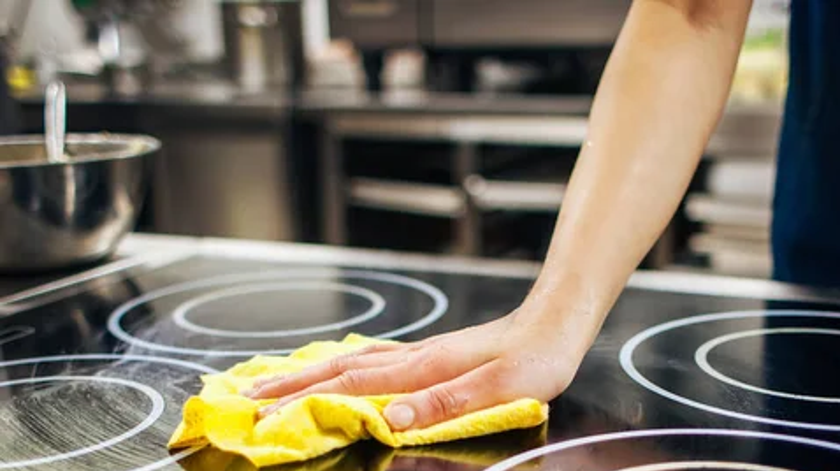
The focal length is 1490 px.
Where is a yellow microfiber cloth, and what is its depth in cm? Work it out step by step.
Location: (317, 415)
Opposite edges: (183, 412), (545, 419)
Size in pixels = sqrt((545 - 183)**2 + (419 - 412)**2) = 362 px
Real size ~ 19.1 cm
Depth = focal length * real size / size in pixels = 1490 * 19.1 / 362 = 78.6 cm
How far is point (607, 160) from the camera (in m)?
0.980
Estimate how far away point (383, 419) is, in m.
0.793
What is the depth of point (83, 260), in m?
1.153
